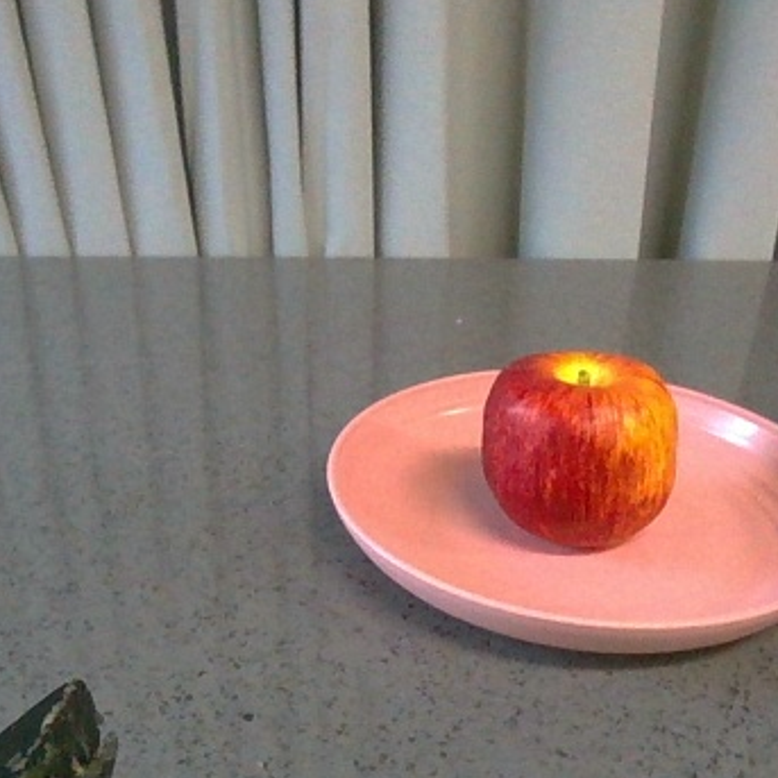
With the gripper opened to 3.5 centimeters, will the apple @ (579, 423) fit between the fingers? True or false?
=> False.
